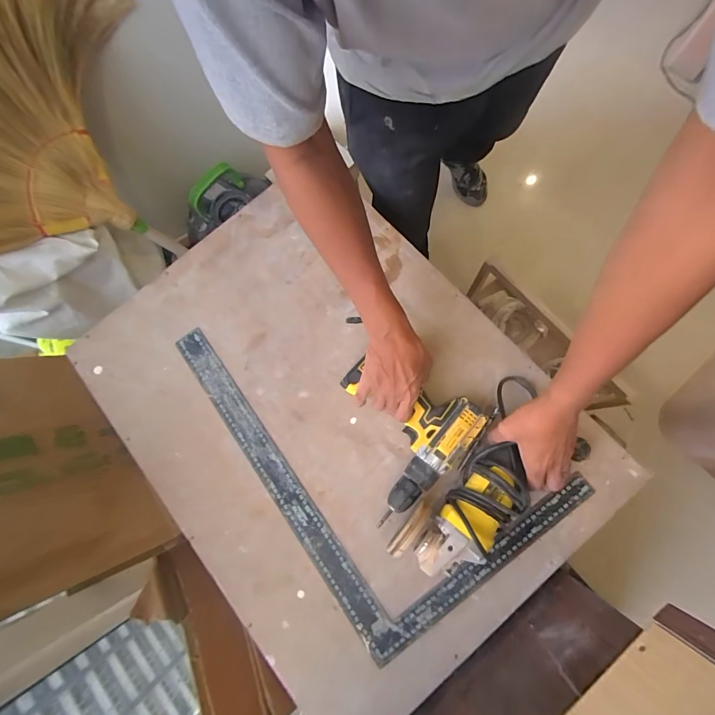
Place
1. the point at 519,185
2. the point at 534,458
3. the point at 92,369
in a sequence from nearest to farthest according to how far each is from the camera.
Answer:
the point at 534,458 → the point at 92,369 → the point at 519,185

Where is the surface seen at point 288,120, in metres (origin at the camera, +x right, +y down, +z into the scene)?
(-0.063, -0.215, 0.327)

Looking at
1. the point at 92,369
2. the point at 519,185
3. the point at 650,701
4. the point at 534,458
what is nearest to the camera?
the point at 650,701

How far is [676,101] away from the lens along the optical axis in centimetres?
115.6

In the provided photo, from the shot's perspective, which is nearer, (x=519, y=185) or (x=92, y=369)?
(x=92, y=369)

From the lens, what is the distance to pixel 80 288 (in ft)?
2.350

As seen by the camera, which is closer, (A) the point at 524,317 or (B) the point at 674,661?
(B) the point at 674,661

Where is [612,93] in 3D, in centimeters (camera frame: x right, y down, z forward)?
(88.4, -91.5, 124.8)

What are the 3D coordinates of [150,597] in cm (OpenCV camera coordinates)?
(-37.1, 43.0, 64.4)

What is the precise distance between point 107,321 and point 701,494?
1621mm

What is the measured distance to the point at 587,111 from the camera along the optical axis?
1.277 metres

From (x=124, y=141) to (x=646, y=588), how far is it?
1788 millimetres

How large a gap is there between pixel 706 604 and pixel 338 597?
109.1 cm

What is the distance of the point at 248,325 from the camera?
64.7 centimetres

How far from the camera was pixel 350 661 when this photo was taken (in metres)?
0.519

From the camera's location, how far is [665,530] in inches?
41.12

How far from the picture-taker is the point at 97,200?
74.9 centimetres

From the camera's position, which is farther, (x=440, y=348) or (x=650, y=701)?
(x=440, y=348)

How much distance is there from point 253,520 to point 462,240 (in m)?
1.239

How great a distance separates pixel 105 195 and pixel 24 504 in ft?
2.005

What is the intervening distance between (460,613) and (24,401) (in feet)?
2.900

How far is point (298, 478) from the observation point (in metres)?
0.578

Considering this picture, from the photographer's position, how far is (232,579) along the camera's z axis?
55.8 centimetres
